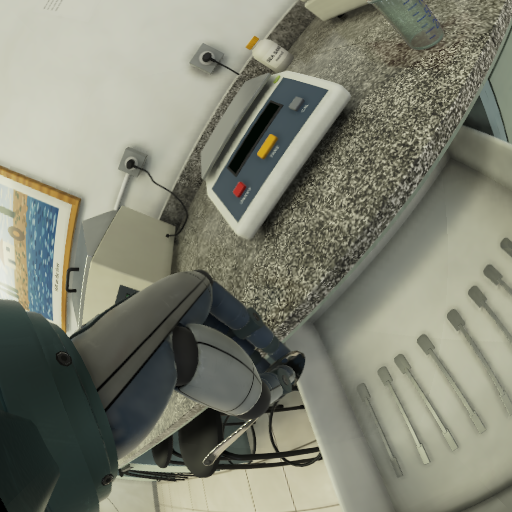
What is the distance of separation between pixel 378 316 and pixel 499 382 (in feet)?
0.75

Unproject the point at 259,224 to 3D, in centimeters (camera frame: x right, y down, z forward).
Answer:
(0.4, -3.6, 27.8)

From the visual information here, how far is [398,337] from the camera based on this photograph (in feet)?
1.03

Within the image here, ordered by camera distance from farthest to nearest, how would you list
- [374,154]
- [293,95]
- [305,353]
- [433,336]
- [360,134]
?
[305,353]
[433,336]
[293,95]
[360,134]
[374,154]

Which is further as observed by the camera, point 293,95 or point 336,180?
point 293,95

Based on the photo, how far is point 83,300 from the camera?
0.60 meters

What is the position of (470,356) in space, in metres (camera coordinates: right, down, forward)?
(0.276, 0.129, 0.209)

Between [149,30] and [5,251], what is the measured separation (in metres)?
1.21

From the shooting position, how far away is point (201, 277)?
4.73 inches

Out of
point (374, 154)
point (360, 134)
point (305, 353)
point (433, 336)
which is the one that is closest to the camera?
point (374, 154)

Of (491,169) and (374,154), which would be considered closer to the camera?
(374,154)

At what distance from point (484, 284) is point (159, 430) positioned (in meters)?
0.63

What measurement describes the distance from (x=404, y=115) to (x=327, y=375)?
386 millimetres

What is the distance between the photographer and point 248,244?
326mm

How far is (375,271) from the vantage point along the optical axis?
396 mm

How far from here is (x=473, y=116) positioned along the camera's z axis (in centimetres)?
18.9

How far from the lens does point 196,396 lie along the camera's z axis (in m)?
0.08

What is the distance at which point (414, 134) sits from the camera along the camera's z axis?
147mm

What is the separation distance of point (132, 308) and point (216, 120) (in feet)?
2.48

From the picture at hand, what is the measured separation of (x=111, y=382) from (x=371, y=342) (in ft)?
1.30

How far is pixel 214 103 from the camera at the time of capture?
2.379 ft

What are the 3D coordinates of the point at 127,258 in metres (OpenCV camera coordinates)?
(-0.341, 0.007, 0.587)

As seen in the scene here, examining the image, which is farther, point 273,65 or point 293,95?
point 273,65
